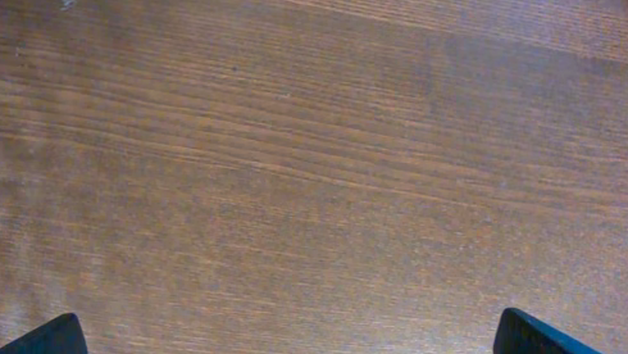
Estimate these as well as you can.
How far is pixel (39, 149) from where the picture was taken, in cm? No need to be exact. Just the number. 23
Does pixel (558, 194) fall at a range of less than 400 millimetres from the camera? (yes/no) yes
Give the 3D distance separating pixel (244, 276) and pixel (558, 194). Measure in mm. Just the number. 199
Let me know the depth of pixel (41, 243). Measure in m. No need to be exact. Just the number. 0.23
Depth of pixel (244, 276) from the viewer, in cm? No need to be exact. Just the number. 24
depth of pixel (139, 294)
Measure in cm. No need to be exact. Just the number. 23
